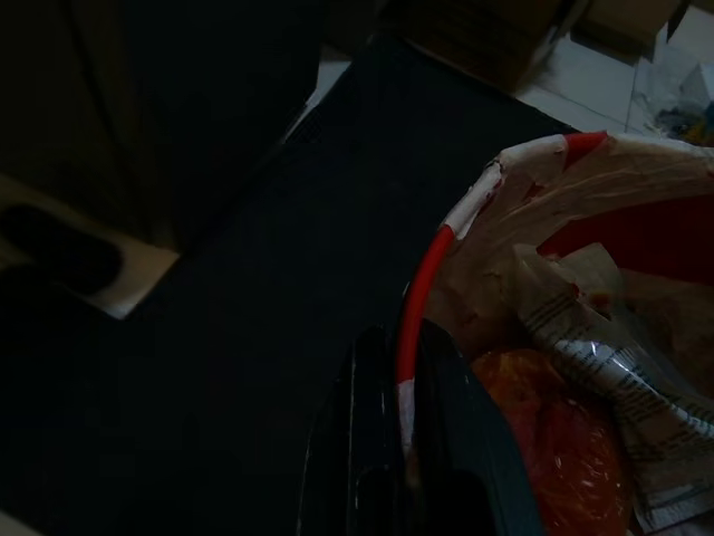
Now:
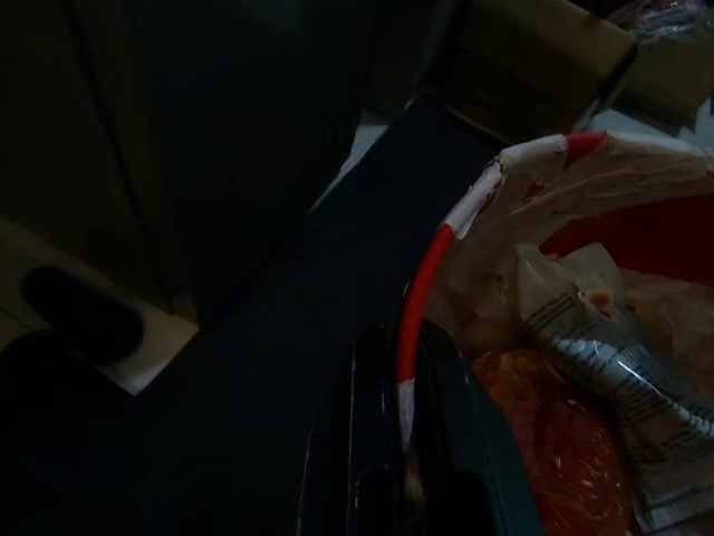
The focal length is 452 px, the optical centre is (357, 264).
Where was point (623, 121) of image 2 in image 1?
[582, 51]
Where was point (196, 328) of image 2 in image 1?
[177, 255]
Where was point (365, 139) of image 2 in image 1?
[328, 75]
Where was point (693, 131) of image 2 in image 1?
[651, 60]
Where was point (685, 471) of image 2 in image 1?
moved
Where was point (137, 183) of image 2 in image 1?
[101, 90]
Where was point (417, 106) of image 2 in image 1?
[380, 43]
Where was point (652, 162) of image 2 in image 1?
on the gripper
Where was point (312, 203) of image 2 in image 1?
[281, 136]
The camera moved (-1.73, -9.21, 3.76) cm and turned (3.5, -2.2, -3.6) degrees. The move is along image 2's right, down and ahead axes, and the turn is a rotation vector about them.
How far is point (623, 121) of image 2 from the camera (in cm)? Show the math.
In image 1: (582, 51)
Lens distortion: small
Corrected for the turn = (582, 51) rotated by (-3.5, 2.2, 3.6) degrees = (610, 95)
Disparity in y = 95 - 121 = -26 px
Pixels from centre = 95 - 264 = -169 px
Depth = (focal length * move down - pixels from centre * move ahead) / disparity = (452 * (-9.21) - (-169) * 3.76) / (-26) = (-4162.92 - (-635.44)) / (-26) = -3527.48 / (-26) = 135.7 cm
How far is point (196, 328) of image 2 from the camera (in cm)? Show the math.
In image 1: (177, 255)
Lens distortion: small
Corrected for the turn = (177, 255) rotated by (-3.5, 2.2, 3.6) degrees = (197, 272)
Disparity in y = 272 - 328 = -56 px
Pixels from centre = 272 - 264 = 8 px
Depth = (focal length * move down - pixels from centre * move ahead) / disparity = (452 * (-9.21) - 8 * 3.76) / (-56) = (-4162.92 - 30.08) / (-56) = -4193 / (-56) = 74.9 cm
